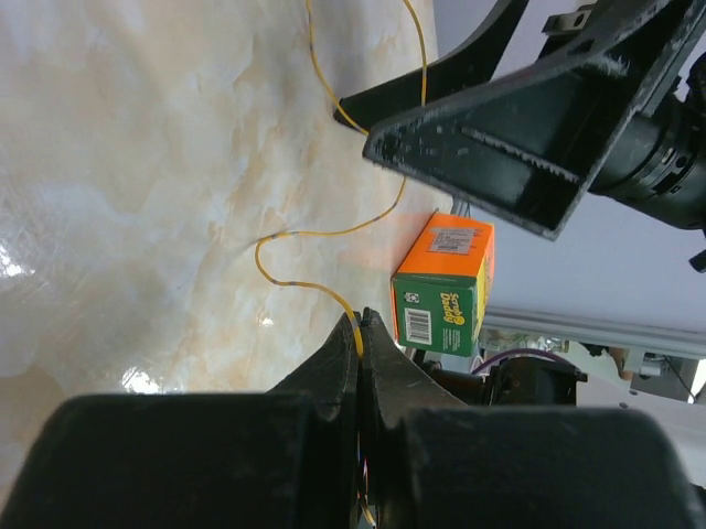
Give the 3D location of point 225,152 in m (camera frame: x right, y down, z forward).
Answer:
(-0.051, -0.043, 0.166)

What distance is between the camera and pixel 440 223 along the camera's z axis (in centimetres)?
43.9

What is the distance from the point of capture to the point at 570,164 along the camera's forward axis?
163mm

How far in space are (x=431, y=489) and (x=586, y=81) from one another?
16.8cm

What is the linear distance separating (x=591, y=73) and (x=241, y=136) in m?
0.132

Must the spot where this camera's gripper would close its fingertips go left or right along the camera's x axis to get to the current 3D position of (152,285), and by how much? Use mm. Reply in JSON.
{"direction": "left", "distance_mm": 69}

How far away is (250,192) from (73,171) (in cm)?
7.5

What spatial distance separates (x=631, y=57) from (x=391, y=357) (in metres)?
0.136

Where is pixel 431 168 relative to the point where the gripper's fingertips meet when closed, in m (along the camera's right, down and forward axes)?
(0.026, -0.056, 0.012)

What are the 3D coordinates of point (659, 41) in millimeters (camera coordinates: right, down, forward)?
(100, -75, 142)

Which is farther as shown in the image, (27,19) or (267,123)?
(267,123)

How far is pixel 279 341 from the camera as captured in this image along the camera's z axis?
21.3cm

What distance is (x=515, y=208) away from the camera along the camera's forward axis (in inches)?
6.65

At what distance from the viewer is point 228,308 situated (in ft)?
0.579

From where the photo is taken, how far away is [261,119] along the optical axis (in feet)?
0.606

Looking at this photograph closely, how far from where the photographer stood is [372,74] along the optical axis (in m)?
0.286

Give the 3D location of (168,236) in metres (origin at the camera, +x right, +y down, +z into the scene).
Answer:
(-0.064, -0.010, 0.145)

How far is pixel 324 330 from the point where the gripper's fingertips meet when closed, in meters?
0.112

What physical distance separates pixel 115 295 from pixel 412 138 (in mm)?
111

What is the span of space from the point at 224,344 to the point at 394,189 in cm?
21.2

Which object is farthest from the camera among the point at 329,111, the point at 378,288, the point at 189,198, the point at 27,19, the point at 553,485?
the point at 378,288

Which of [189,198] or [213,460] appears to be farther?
[189,198]

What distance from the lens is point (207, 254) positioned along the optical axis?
0.163 metres

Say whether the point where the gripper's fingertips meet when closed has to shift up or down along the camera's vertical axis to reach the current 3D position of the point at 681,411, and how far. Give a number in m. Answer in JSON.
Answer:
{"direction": "down", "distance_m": 0.103}

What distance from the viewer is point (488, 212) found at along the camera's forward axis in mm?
165

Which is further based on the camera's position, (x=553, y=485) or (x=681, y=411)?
(x=681, y=411)

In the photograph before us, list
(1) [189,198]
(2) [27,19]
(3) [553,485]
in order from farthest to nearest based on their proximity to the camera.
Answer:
1. (1) [189,198]
2. (2) [27,19]
3. (3) [553,485]
